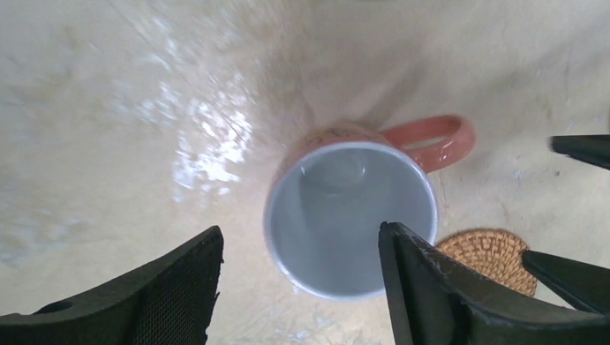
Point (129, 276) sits 9.6 centimeters from the camera.
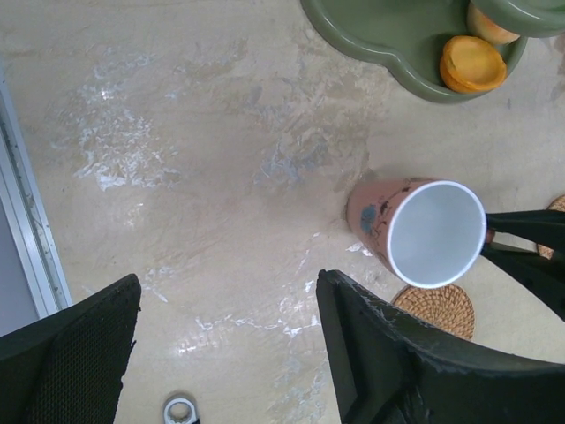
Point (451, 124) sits 40.4 centimeters from the camera.
